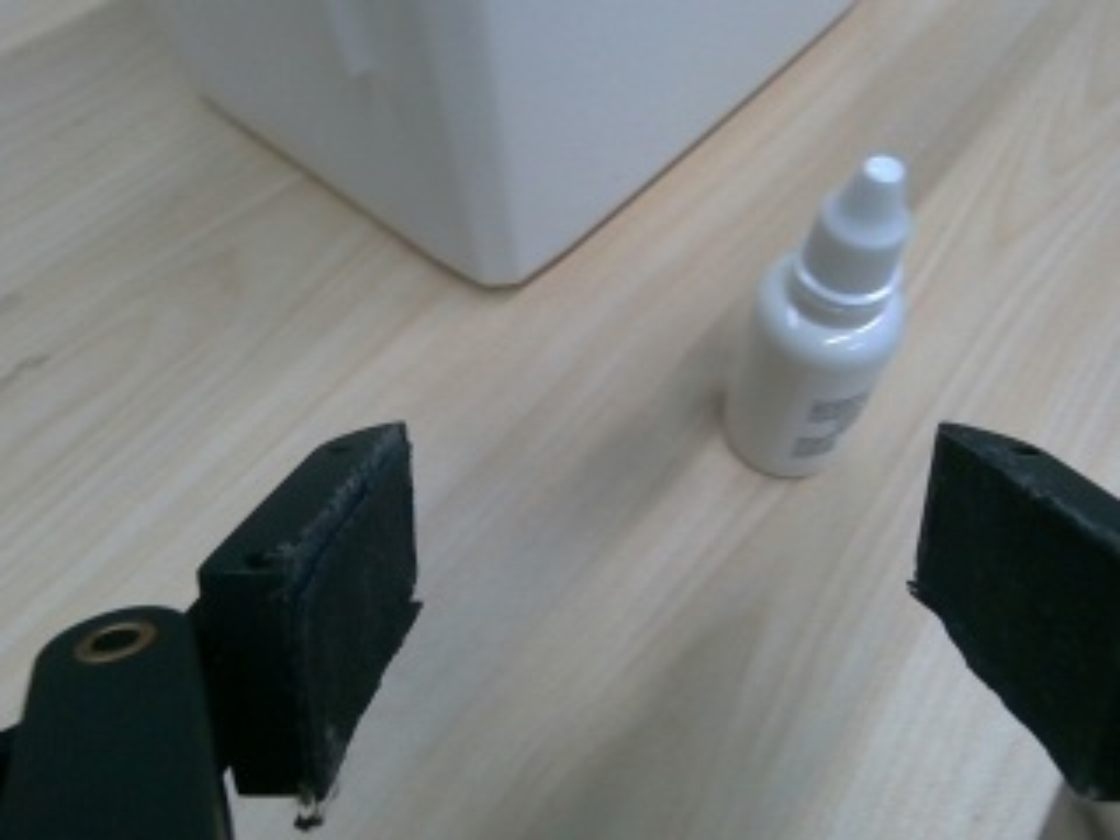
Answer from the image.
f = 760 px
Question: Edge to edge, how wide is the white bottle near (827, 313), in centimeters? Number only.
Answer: 2.8

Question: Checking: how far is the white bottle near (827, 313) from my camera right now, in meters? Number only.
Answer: 0.142

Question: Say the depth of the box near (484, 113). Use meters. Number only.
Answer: 0.161

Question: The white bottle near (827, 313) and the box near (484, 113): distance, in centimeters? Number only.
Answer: 8.3

